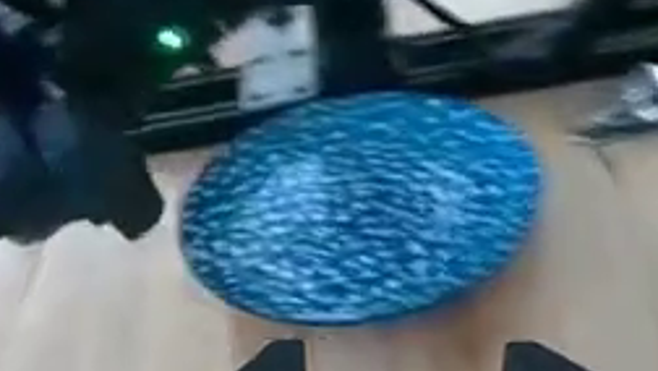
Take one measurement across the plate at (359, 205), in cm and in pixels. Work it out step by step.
True span: about 21.0 cm
Opposite edges: (181, 209), (536, 209)
Span in the image = 536 - 181 = 355 px
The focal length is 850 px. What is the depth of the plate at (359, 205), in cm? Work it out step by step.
Depth = focal length * true span / span in the image = 850 * 21.0 / 355 = 50.3 cm
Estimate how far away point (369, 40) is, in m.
0.566
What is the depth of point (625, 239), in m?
0.464
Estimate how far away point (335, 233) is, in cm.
49.8
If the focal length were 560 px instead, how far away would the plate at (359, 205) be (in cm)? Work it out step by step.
Depth = focal length * true span / span in the image = 560 * 21.0 / 355 = 33.1 cm
